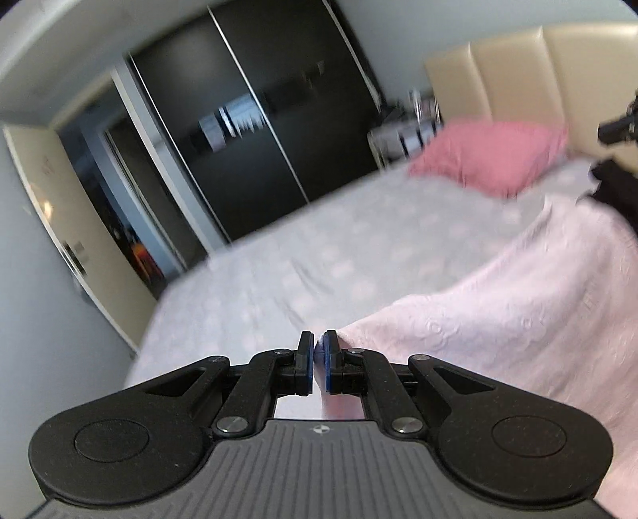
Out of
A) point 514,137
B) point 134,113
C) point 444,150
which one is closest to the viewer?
point 514,137

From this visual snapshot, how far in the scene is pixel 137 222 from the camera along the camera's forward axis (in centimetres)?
288.9

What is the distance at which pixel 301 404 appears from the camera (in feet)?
1.657

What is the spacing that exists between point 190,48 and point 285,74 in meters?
0.809

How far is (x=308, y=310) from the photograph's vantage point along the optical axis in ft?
2.510

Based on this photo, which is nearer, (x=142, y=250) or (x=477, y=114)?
(x=477, y=114)

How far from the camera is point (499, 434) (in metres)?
0.049

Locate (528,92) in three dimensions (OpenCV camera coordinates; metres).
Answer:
(0.825, -0.698, 0.832)

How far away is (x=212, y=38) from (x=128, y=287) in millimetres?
2047

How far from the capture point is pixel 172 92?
5.829 ft

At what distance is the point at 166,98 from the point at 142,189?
5.070 ft

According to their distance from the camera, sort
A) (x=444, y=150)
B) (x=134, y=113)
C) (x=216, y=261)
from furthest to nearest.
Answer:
(x=134, y=113) > (x=216, y=261) > (x=444, y=150)

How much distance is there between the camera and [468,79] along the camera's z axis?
43.35 inches

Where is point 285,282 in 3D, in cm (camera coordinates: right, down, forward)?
(-12.2, 5.2, 94.3)

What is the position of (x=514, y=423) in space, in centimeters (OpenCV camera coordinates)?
(4.4, 3.7, 5.1)

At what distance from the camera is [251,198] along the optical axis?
2.162 m

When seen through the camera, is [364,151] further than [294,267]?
Yes

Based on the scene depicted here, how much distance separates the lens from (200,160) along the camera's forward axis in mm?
2008

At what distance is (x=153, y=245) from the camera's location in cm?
298.7

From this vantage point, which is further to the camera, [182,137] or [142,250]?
[142,250]

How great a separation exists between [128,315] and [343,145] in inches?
79.77

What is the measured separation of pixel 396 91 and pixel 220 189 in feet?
4.987

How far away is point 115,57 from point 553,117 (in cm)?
282.8
